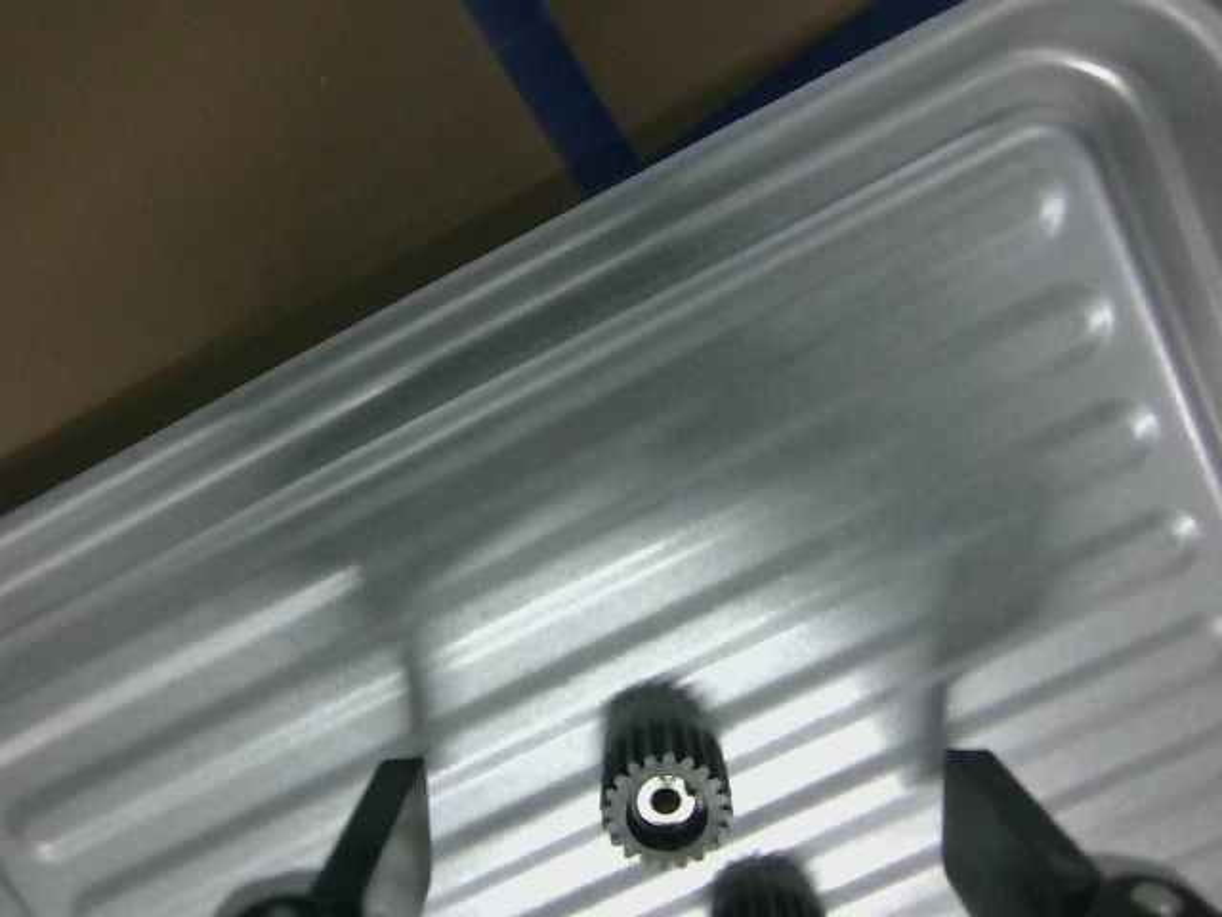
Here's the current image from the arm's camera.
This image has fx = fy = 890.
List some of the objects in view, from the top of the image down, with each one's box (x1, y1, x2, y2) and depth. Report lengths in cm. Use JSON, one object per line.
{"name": "silver metal tray", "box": [0, 0, 1222, 917], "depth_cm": 14.5}
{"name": "black gear", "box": [600, 684, 731, 867], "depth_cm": 15.1}

